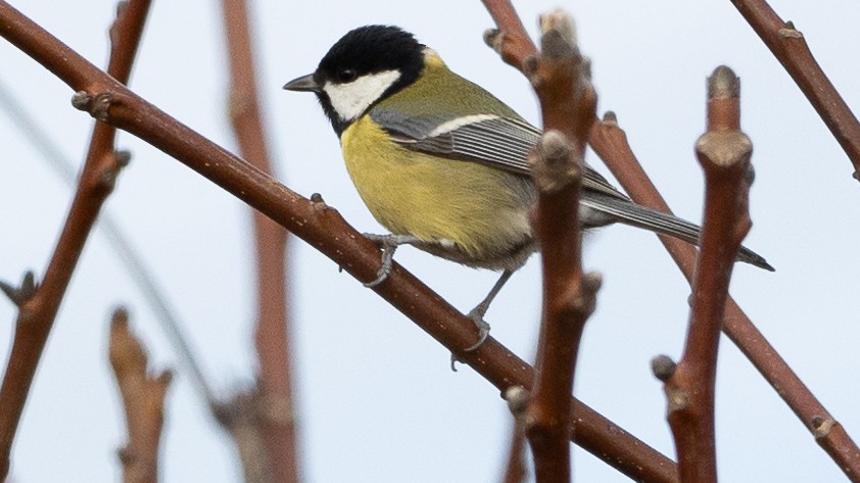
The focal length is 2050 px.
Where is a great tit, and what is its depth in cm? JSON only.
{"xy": [449, 158], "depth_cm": 53.1}
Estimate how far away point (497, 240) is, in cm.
51.8
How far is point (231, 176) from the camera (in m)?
0.330
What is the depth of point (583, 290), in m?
0.257
